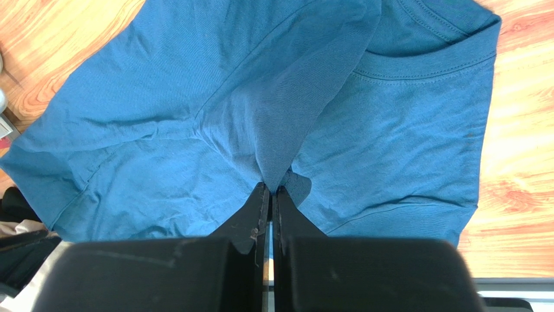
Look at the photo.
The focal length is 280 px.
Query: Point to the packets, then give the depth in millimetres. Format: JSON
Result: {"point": null, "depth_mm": null}
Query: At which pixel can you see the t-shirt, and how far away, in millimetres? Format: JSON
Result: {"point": [195, 98], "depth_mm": 283}
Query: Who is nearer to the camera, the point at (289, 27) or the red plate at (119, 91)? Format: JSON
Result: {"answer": null}
